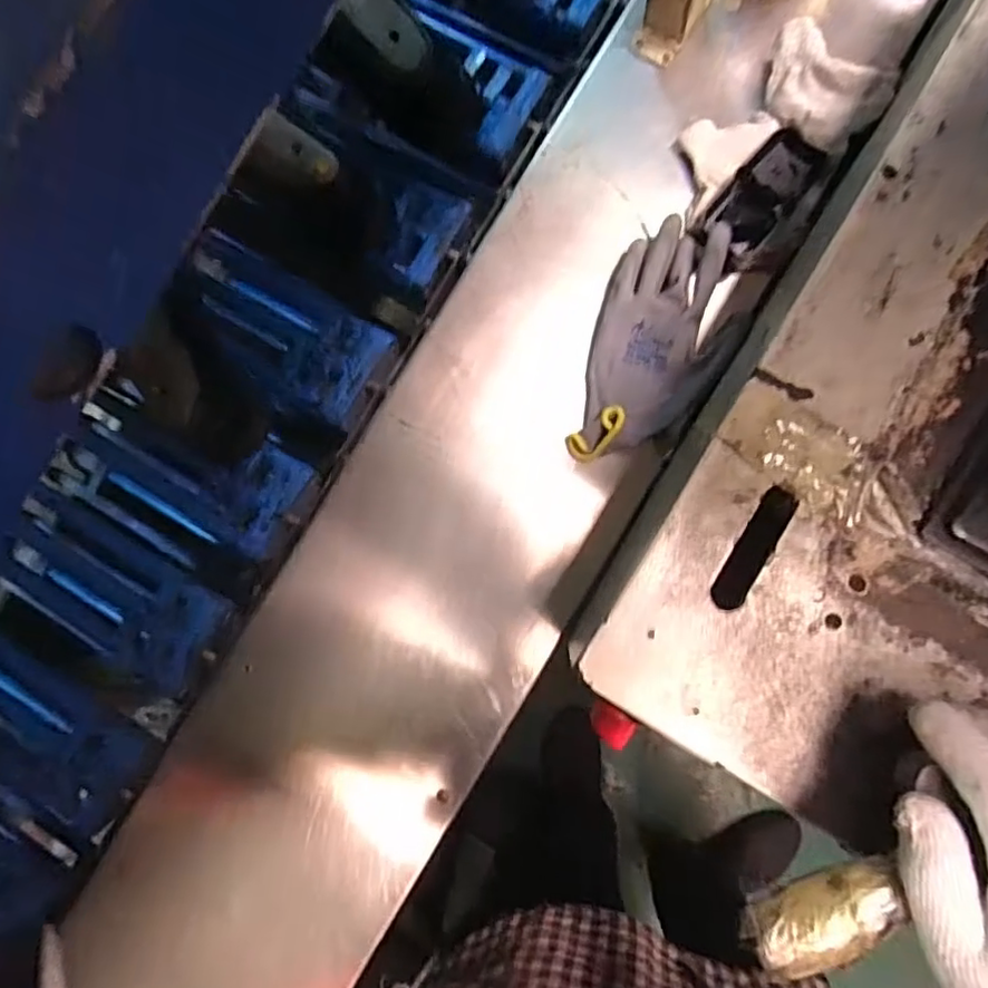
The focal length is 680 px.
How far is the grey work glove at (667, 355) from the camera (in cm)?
54.7
